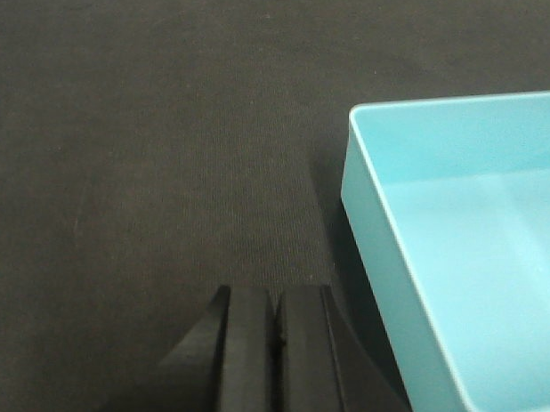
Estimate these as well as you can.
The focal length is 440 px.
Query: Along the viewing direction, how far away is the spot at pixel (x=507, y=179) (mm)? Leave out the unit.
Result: 453
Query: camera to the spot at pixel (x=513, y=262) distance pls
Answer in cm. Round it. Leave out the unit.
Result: 40
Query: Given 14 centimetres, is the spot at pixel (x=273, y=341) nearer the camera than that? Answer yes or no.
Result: yes
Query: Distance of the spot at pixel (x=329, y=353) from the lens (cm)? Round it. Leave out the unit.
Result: 9
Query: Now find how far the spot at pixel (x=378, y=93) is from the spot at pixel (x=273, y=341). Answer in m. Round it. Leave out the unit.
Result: 0.48
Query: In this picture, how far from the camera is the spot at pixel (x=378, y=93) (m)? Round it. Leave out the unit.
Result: 0.52
